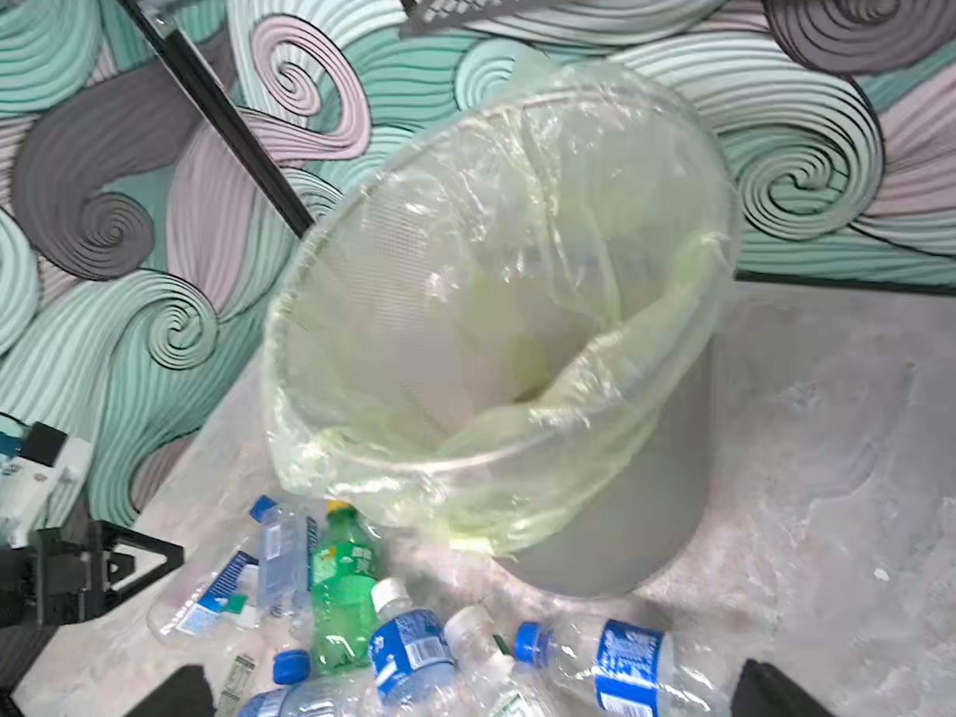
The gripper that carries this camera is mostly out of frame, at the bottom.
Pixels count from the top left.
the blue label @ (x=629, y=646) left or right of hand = right
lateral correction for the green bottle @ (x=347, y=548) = left
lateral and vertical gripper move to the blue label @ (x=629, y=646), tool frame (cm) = right: 11 / down: 22
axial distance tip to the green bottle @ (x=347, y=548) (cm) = 33
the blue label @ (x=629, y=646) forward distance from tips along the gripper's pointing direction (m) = 0.19
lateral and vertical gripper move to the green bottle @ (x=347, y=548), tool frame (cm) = left: 11 / down: 26
